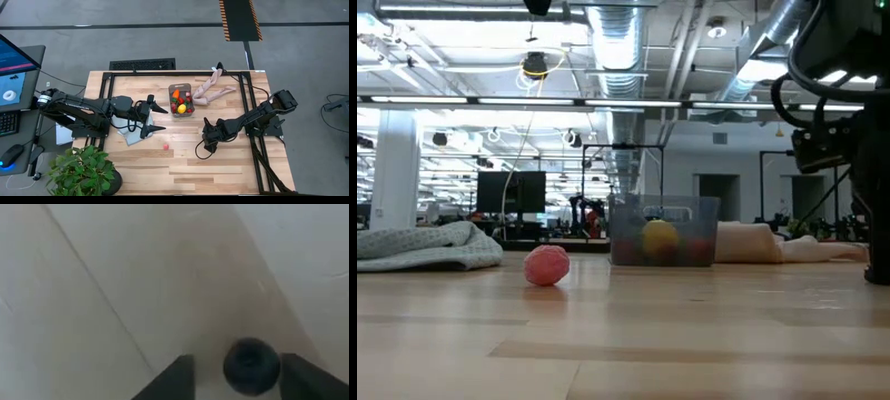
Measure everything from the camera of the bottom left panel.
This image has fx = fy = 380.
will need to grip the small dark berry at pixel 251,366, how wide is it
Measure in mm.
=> 16 mm
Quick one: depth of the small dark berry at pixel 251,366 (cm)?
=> 10 cm
